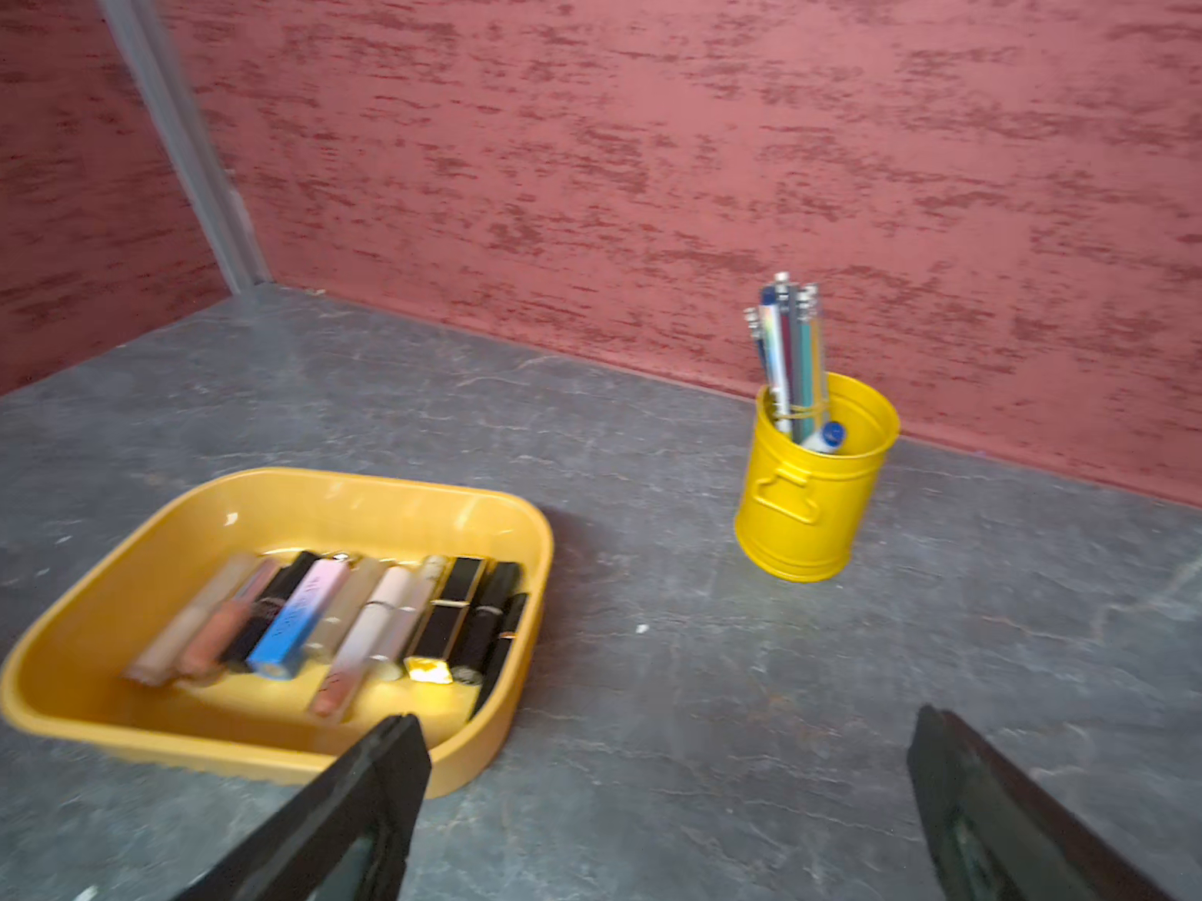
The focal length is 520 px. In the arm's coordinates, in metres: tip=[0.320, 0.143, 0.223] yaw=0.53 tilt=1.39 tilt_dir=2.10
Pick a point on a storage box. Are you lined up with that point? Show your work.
Storage box: at (238, 725)
Where the gripper would land, going straight down: below the image
Offset right in the image ≈ -0.235 m
Offset up in the image ≈ 0.098 m
Image right, in the arm's axes = (cos(yaw), sin(yaw)) = (cos(0.53), sin(0.53)) = (0.863, 0.506)
Image up, in the arm's axes = (-sin(yaw), cos(yaw)) = (-0.506, 0.863)
Move = offset right · image right + offset up · image up = -0.235 · (0.863, 0.506) + 0.098 · (-0.506, 0.863) = (-0.252, -0.034) m
Goal = tip + move = (0.320, 0.143) + (-0.252, -0.034) = (0.068, 0.109) m
Distance to move = √((-0.252)² + (-0.034)²) = 0.254 m
Lined up (within 0.02 m)? 0.254 ≥ 0.02, so no
